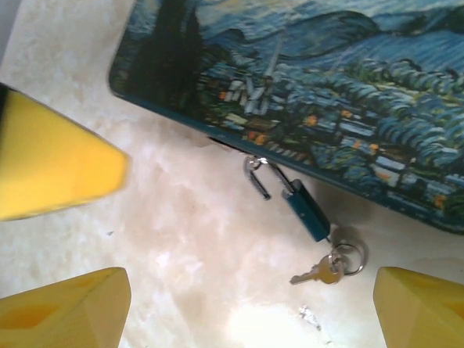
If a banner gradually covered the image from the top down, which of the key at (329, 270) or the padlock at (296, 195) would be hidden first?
the padlock
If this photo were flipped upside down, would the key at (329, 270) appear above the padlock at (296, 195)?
yes
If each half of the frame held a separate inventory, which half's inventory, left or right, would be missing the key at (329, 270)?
left
